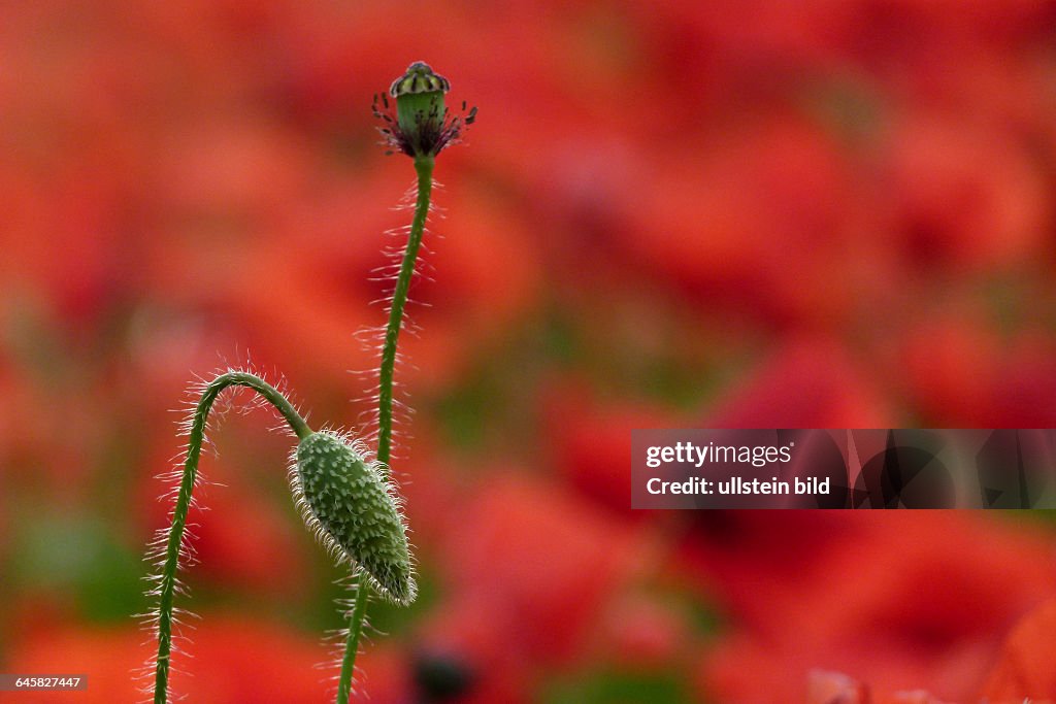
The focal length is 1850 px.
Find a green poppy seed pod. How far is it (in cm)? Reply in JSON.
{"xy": [354, 511], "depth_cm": 20.0}
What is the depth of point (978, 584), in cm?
29.4
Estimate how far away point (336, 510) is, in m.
0.199
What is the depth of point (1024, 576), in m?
0.298
